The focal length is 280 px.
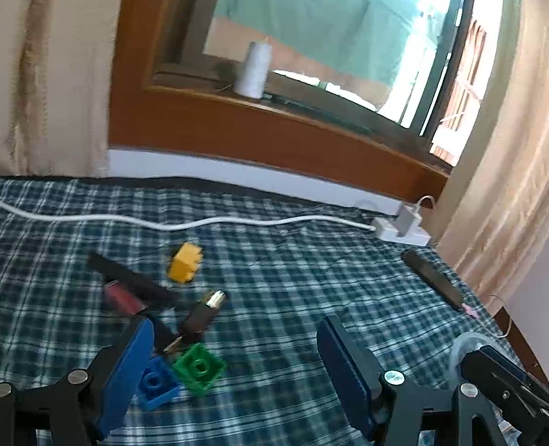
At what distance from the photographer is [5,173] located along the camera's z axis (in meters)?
0.307

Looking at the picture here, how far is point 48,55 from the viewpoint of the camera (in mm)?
232

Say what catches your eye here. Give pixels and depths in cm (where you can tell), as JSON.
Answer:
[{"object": "window", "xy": [330, 30]}, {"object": "yellow block", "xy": [185, 262], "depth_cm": 27.7}, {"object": "white cable", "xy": [100, 218]}]

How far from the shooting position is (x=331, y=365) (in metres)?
0.097

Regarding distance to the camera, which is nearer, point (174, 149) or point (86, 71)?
point (86, 71)

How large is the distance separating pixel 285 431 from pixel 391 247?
1.477 feet

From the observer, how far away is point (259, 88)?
0.456 m

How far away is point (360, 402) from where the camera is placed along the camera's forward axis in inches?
2.75

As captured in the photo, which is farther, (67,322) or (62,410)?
(67,322)

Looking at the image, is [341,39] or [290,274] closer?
[290,274]

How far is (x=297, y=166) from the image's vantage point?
55.4 cm

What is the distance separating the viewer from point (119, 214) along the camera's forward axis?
1.132 ft

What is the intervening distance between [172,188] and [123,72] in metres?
0.210

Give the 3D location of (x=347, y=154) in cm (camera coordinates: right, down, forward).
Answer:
(15.5, -14.4, 57.3)

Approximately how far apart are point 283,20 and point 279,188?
0.367m

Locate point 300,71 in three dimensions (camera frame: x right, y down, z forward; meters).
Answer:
(0.065, -0.332, 0.560)

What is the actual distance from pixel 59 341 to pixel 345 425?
0.880 feet

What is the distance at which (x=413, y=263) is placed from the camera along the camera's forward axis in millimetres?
521
